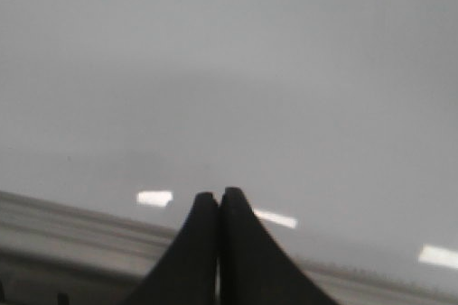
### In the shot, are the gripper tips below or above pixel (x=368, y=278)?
Above.

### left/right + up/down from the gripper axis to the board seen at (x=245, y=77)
Right 9 millimetres / up 22 millimetres.

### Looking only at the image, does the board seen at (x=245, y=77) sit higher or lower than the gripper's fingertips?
Higher.

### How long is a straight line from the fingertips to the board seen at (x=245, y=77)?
Approx. 65 millimetres.

